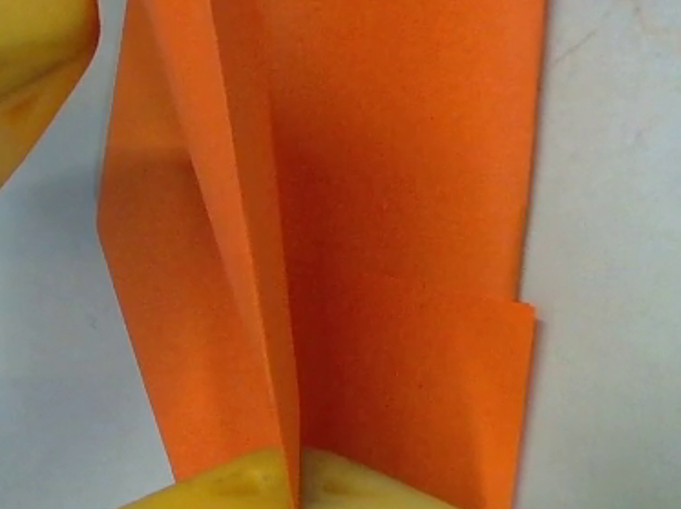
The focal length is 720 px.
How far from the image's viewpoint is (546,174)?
8.3cm

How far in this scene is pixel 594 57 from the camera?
0.08 metres

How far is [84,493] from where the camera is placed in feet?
0.49

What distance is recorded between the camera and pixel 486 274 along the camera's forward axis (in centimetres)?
8.6

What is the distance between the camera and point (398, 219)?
95 millimetres

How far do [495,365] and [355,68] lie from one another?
0.04 m

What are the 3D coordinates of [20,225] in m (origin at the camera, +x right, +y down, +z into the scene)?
(-0.083, -0.008, 0.179)

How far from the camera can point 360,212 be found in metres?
0.10

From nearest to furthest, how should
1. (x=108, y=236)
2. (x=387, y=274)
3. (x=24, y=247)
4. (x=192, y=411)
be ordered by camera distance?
(x=387, y=274) < (x=192, y=411) < (x=108, y=236) < (x=24, y=247)

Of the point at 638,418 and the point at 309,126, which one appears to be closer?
the point at 638,418

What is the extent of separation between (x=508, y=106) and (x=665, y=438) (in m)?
0.04

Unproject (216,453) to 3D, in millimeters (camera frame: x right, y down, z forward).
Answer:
(-20, 32, 116)

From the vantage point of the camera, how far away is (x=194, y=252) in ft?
0.40

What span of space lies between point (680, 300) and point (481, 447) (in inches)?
1.06

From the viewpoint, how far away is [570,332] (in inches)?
3.16

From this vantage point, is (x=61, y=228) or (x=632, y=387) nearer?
(x=632, y=387)

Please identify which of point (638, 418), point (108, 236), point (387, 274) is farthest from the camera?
point (108, 236)

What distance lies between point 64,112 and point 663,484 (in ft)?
0.48

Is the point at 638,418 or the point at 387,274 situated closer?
the point at 638,418

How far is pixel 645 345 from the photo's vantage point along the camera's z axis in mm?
75

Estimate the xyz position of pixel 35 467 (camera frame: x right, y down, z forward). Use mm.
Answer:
(-72, 50, 165)

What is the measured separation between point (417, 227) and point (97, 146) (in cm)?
9.1

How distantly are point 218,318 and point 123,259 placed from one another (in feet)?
0.11
